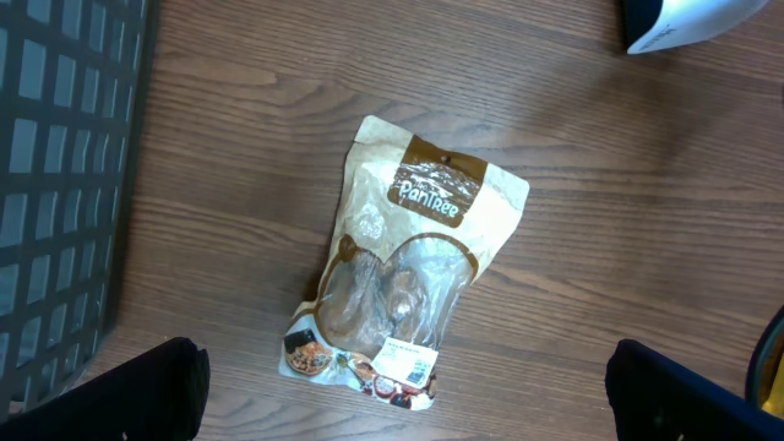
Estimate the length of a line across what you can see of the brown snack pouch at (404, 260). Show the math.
Physical span ≈ 21.4 cm
Edge pixels: (353, 388), (447, 153)
Span in pixels = √((447 - 353)² + (388 - 153)²) = 253 px
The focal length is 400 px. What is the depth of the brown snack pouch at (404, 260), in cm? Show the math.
Depth = focal length · physical span / span in pixels = 400 · 21.4 / 253 = 33.8 cm
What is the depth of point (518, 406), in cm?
37.8
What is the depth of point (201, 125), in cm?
33.1
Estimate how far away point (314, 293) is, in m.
0.353
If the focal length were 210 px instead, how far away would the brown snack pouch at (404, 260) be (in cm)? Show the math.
Depth = focal length · physical span / span in pixels = 210 · 21.4 / 253 = 17.8 cm
